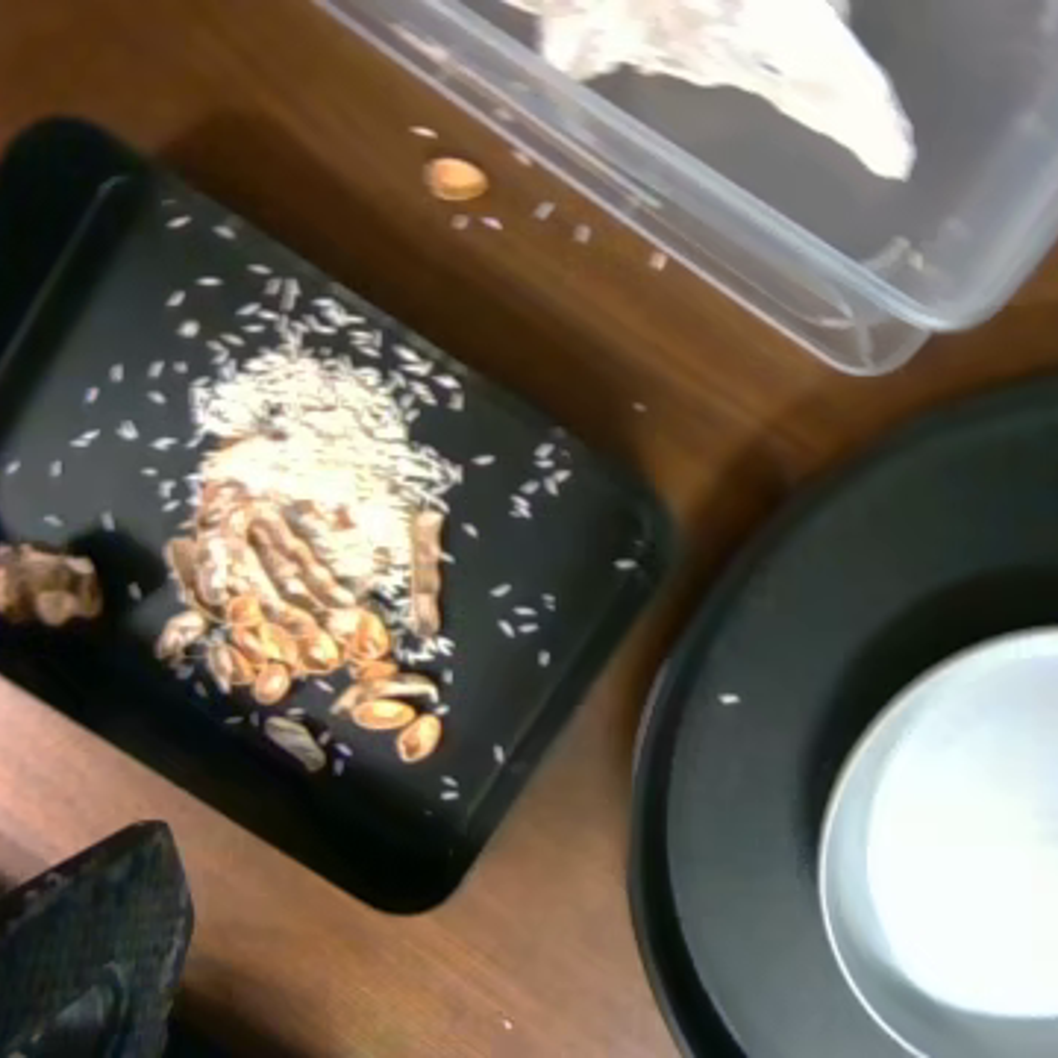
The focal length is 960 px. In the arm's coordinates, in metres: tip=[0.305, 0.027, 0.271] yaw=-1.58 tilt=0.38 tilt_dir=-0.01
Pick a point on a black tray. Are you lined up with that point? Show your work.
Black tray: at (77, 251)
Spot straight below the gripper: (658, 567)
Error right in the image ≈ -0.226 m
Error up in the image ≈ 0.121 m
Image right, in the arm's axes = (cos(yaw), sin(yaw)) = (cos(-1.58), sin(-1.58)) = (-0.009, -1.000)
Image up, in the arm's axes = (-sin(yaw), cos(yaw)) = (1.000, -0.009)
Move = error right × image right + error up × image up = -0.226 × (-0.009, -1.000) + 0.121 × (1.000, -0.009) = (0.123, 0.225) m
Target = tip + move = (0.305, 0.027) + (0.123, 0.225) = (0.428, 0.252) m
Distance to move = √(0.123² + 0.225²) = 0.256 m
Lined up (within 0.02 m)? 0.256 ≥ 0.02, so no
